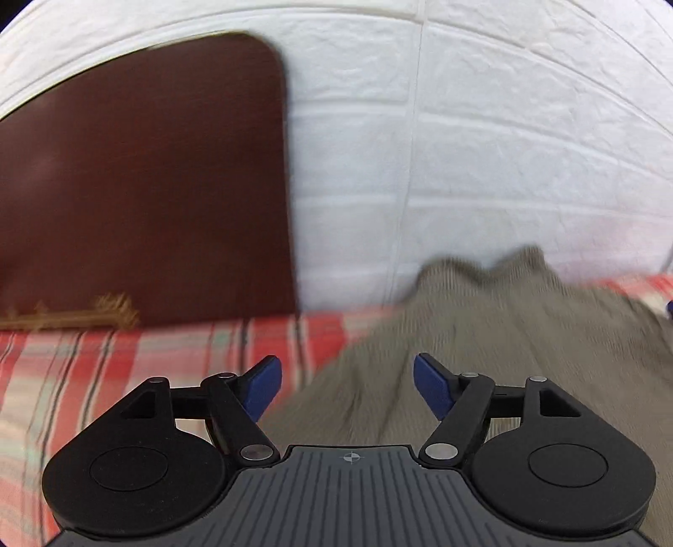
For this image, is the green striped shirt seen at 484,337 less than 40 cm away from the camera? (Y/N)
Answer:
Y
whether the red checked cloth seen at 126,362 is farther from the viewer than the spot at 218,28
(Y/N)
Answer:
Y
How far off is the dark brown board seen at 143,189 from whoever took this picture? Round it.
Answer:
21 cm
